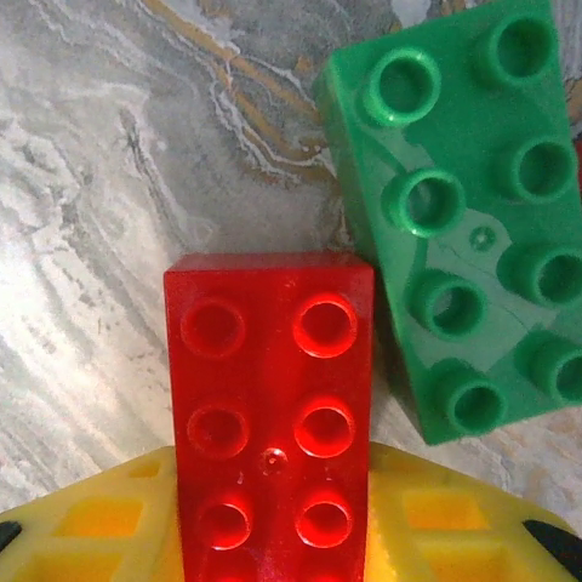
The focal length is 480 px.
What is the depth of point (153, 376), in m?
0.094
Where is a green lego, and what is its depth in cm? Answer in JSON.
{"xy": [466, 220], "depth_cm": 6.9}
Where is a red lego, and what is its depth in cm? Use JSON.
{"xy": [269, 400], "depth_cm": 7.3}
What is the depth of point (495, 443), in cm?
10.0
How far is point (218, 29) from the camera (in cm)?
8.1
